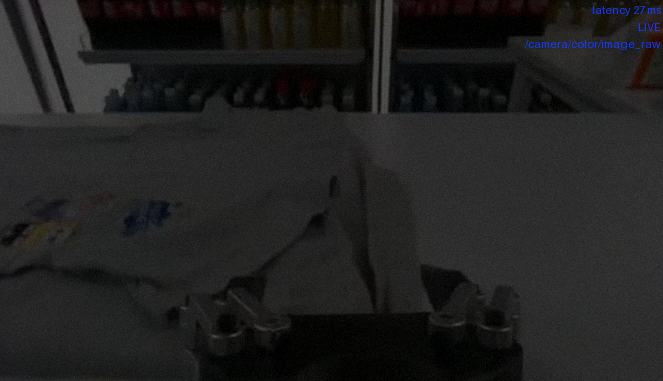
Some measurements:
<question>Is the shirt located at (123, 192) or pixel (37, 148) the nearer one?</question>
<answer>The shirt located at (123, 192)</answer>
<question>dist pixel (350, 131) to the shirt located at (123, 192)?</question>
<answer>Around 25.6 centimeters</answer>
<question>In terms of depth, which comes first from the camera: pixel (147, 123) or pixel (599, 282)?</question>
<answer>Pixel (599, 282)</answer>
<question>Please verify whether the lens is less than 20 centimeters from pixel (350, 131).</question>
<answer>No</answer>
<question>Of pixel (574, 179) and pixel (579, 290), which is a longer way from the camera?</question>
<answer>Pixel (574, 179)</answer>
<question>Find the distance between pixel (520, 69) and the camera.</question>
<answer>Around 104.7 centimeters</answer>
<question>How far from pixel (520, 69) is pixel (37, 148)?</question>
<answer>Around 104.4 centimeters</answer>
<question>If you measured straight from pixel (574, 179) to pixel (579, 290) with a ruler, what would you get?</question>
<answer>Around 16.7 centimeters</answer>
